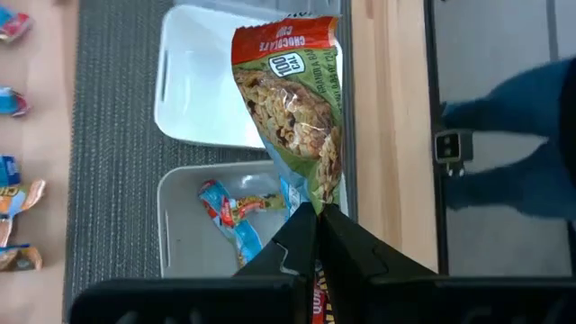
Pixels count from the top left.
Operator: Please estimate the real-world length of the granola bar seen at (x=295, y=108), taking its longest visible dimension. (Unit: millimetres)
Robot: about 56 mm
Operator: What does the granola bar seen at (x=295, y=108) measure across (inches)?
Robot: about 1.2 in
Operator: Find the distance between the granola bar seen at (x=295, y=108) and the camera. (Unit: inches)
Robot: about 3.6 in
